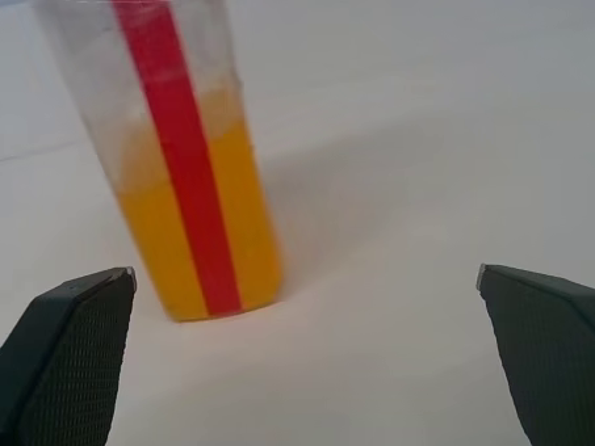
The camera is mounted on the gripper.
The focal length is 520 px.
Estimate the distance between the camera and the spot at <254, 196>. Report lengths in mm.
164 mm
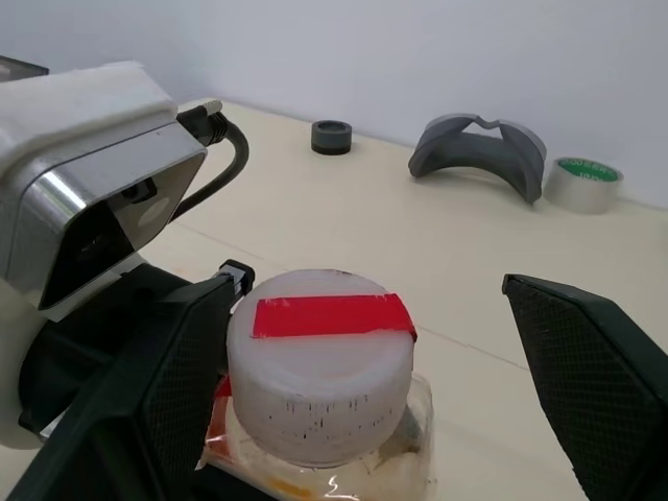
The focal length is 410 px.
Estimate the distance between the camera and the cap at <321, 359>. Report lengths in mm.
85 mm
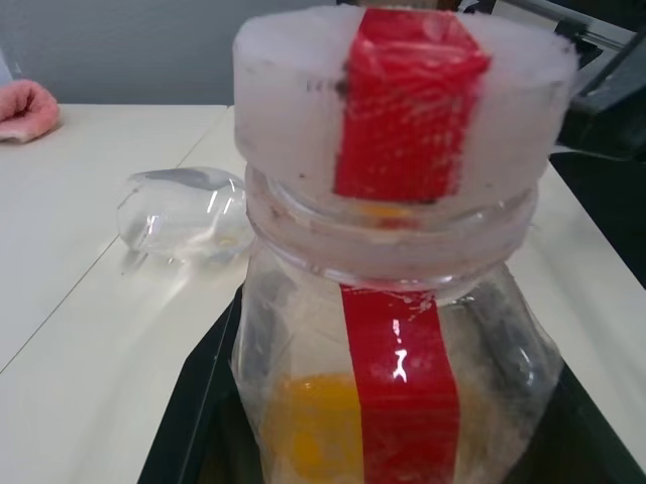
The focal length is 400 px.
Estimate the distance between the camera and the spot at <509, 469>. Report lengths in mm.
63 mm
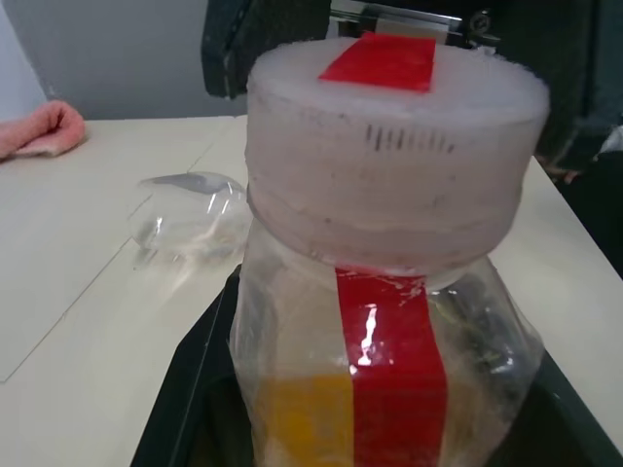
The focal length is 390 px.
Estimate the distance between the camera and the spot at <236, 273>. Report lengths in mm.
72 mm
